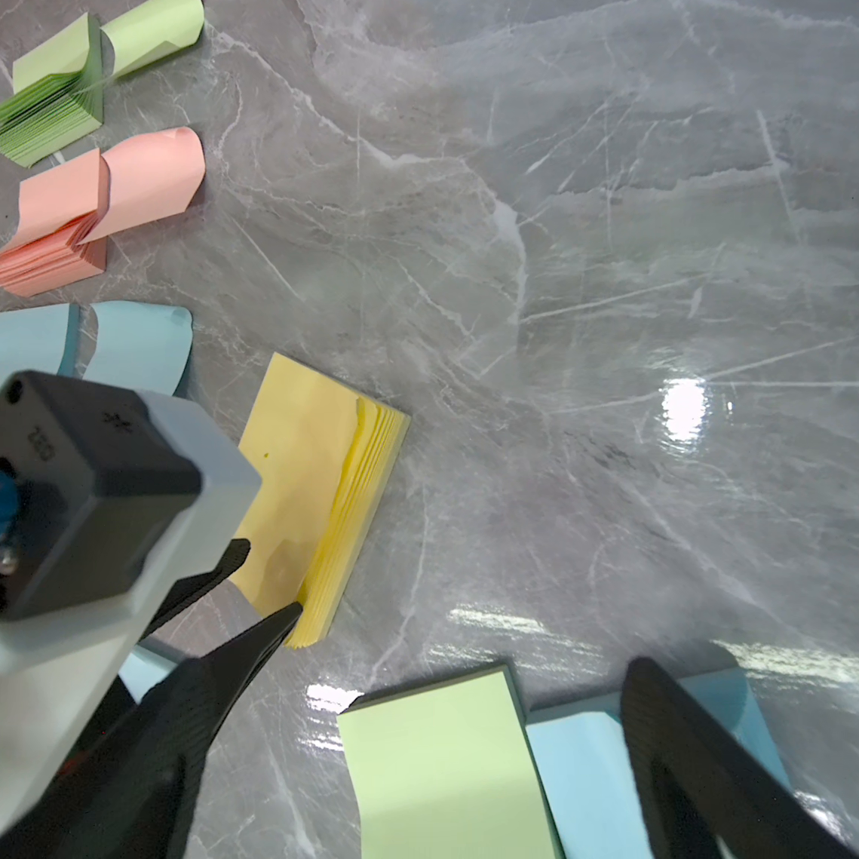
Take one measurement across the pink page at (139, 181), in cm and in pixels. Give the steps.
Actual size ≈ 5.3 cm
Edge pixels: (126, 140), (152, 220)
Apparent size = √((152 − 126)² + (220 − 140)²) = 84 px
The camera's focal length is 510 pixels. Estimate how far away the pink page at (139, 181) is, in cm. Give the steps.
Distance = focal length × actual size / apparent size = 510 × 5.3 / 84 = 32.2 cm
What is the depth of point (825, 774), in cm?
16.2
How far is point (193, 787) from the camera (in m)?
0.089
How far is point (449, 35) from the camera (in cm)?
24.4
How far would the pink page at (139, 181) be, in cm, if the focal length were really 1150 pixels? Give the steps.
Distance = focal length × actual size / apparent size = 1150 × 5.3 / 84 = 72.6 cm
